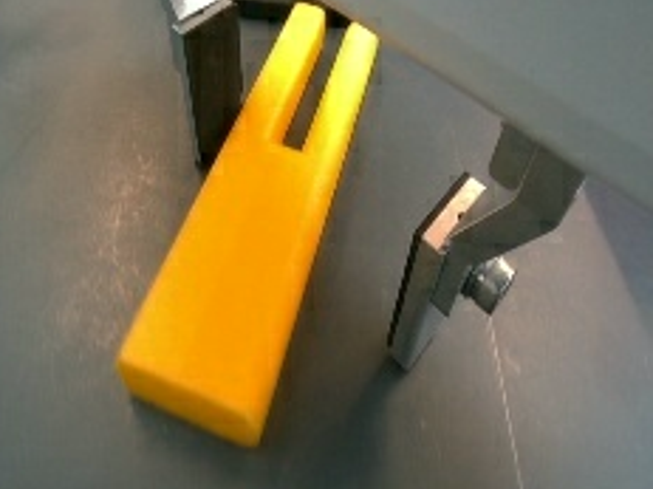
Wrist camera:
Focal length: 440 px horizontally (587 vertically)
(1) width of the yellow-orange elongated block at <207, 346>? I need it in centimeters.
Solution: 3.9 cm
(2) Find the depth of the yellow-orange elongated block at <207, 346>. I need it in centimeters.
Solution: 11.4 cm
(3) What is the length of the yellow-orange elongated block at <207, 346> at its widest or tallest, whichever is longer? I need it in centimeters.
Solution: 14.7 cm
